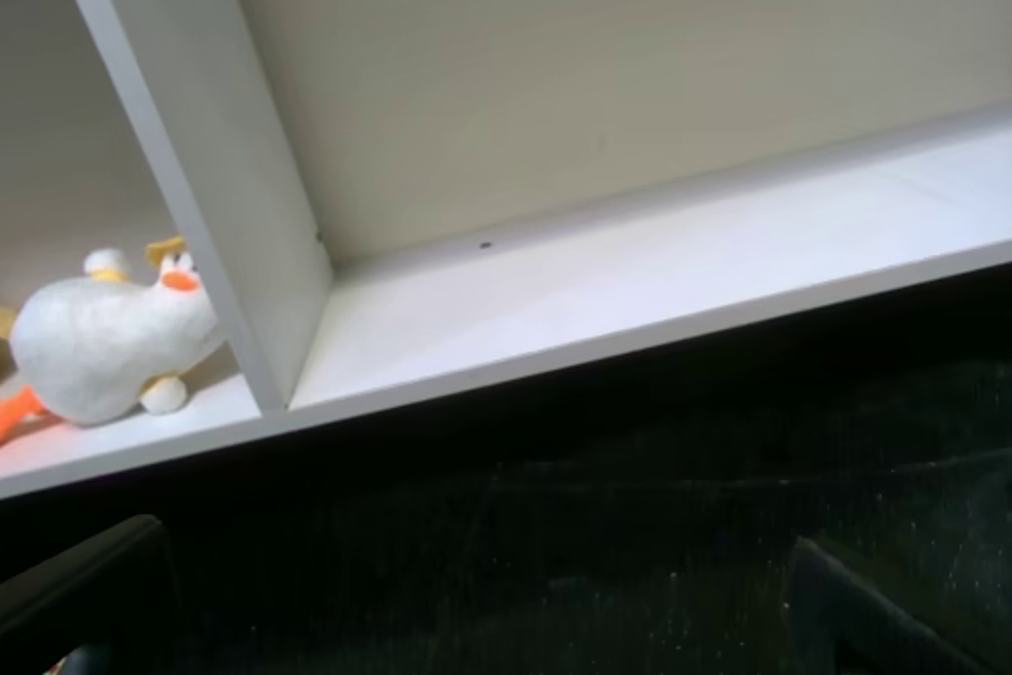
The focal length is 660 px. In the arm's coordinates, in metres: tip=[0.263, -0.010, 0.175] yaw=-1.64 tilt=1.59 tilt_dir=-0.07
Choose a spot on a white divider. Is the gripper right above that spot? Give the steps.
White divider: at (161, 9)
Going straight down, the gripper lands: below the image
Gap right in the image: about -0.121 m
Gap up in the image: about 0.233 m
Image right, in the arm's axes = (cos(yaw), sin(yaw)) = (cos(-1.64), sin(-1.64)) = (-0.069, -0.998)
Image up, in the arm's axes = (-sin(yaw), cos(yaw)) = (0.998, -0.069)
Move = gap right * image right + gap up * image up = -0.121 * (-0.069, -0.998) + 0.233 * (0.998, -0.069) = (0.241, 0.105) m
Target = tip + move = (0.263, -0.010) + (0.241, 0.105) = (0.504, 0.095) m
Distance to move = sqrt(0.241^2 + 0.105^2) = 0.263 m
Lined up (within 0.02 m)? 0.263 >= 0.02, so no
